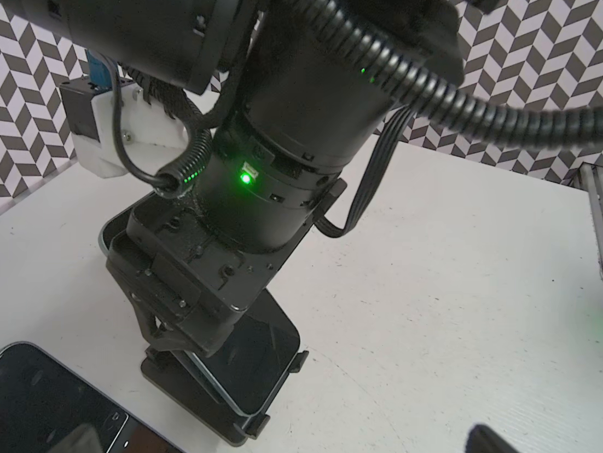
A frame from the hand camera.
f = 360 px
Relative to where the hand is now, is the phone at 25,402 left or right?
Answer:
The answer is left.
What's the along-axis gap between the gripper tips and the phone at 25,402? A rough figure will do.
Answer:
3 in along the approach axis.
